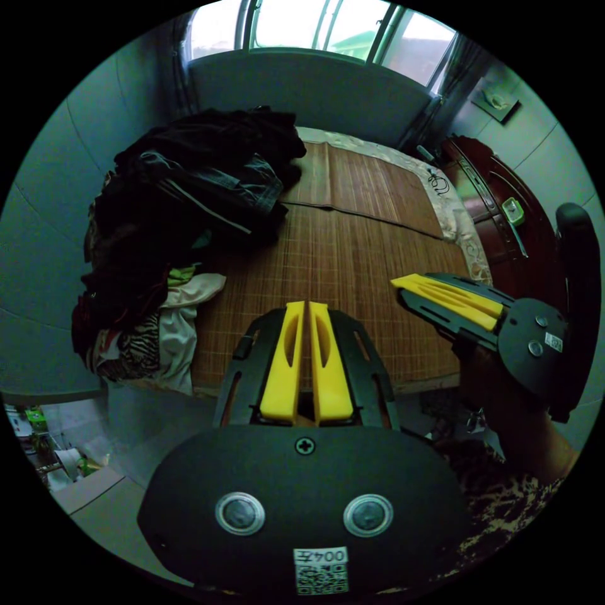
At what distance from the camera does point (348, 173) appear?
(a) 60.9 centimeters
(b) 20.0 centimeters
(c) 106.5 centimeters
(d) 34.9 centimeters
c
Which is further into the scene, point (202, 270) or point (439, 270)?
(a) point (439, 270)
(b) point (202, 270)
a
Point (285, 207) — depth?
(a) 157.4 centimeters
(b) 83.7 centimeters
b
need distance point (439, 270) to point (285, 207)
(a) 63.7 centimeters
(b) 107.7 centimeters
b
What depth would a depth sensor at the camera report for point (256, 166)?
(a) 122.1 centimeters
(b) 67.3 centimeters
(c) 221.6 centimeters
(d) 37.1 centimeters
b
I'd like to know how much farther point (406, 171) is than point (297, 232) from where the camera is.
(a) 20.2 centimeters
(b) 36.3 centimeters
b
How long would a straight line from point (256, 166) to point (202, 270) be?
(a) 79.7 centimeters
(b) 56.4 centimeters
b
